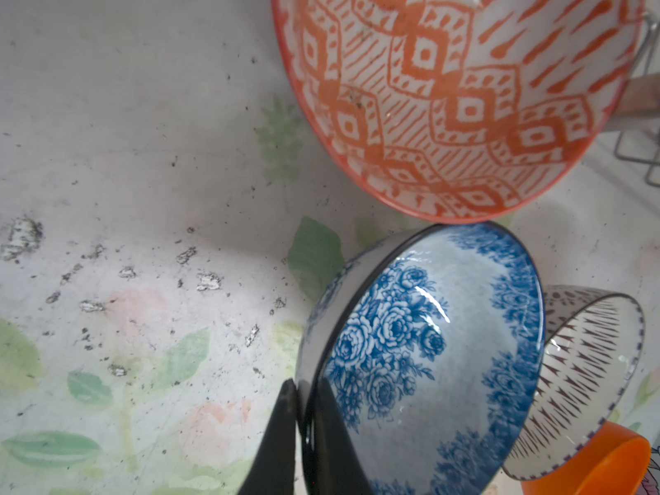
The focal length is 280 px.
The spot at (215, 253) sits 12.5 cm from the camera.
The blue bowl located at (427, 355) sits 15.5 cm from the camera.
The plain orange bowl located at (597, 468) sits 22.7 cm from the camera.
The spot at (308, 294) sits 15.2 cm from the camera.
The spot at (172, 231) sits 11.5 cm from the camera.
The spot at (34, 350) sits 10.7 cm from the camera.
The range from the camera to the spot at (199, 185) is 11.4 cm.
